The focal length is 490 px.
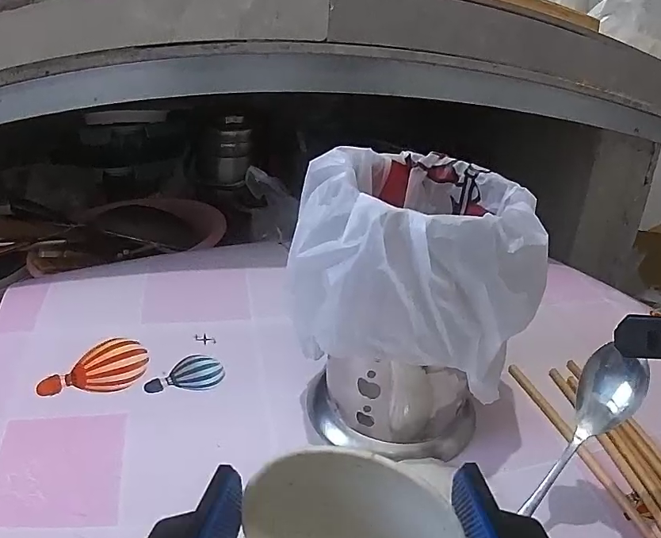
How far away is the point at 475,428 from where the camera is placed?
320 millimetres

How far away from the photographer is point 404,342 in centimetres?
23.5

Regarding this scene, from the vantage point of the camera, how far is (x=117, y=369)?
34.8 cm

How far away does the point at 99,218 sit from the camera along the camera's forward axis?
2.115ft

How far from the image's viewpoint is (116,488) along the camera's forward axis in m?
0.253

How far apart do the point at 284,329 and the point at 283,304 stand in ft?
0.117

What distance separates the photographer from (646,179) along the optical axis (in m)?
0.593

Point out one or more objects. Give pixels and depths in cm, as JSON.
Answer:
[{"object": "pink table", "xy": [69, 470], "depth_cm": 25.9}]

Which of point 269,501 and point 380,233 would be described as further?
point 380,233

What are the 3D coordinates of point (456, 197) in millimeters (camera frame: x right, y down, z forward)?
(78, -47, 298)

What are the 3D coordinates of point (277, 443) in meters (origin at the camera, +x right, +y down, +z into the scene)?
(-0.035, 0.111, 0.297)

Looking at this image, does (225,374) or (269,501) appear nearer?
(269,501)

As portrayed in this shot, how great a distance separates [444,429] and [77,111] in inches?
29.95

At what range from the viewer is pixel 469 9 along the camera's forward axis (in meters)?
0.390

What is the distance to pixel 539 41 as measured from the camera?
0.417 metres

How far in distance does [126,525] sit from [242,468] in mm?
81

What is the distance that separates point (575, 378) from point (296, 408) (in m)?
0.241
